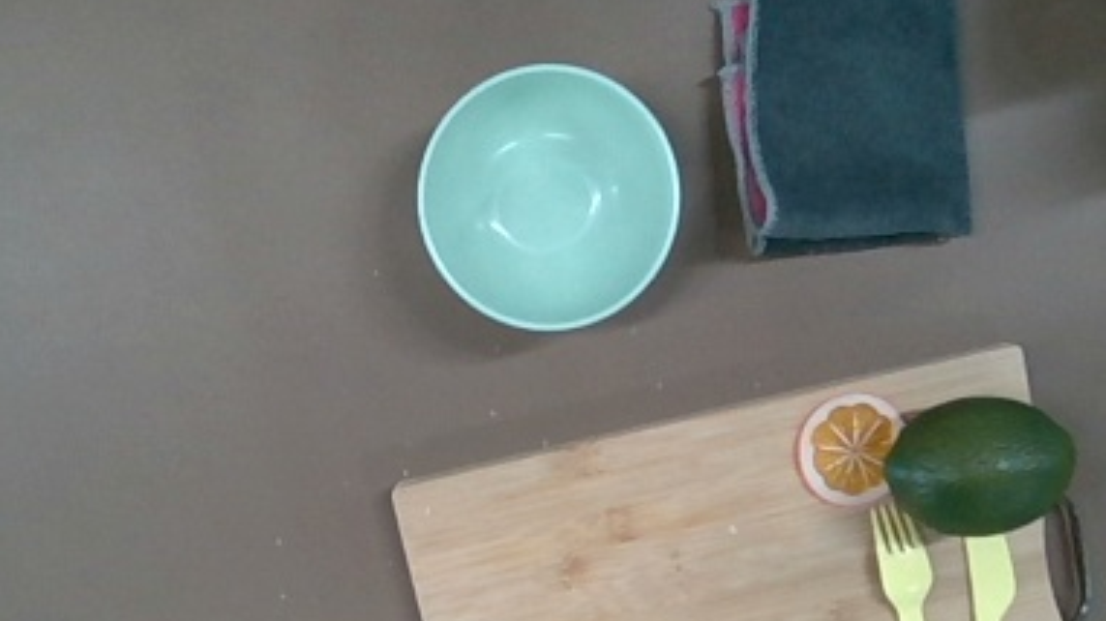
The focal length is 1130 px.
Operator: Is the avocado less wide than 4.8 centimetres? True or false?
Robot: false
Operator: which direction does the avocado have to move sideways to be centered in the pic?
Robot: left
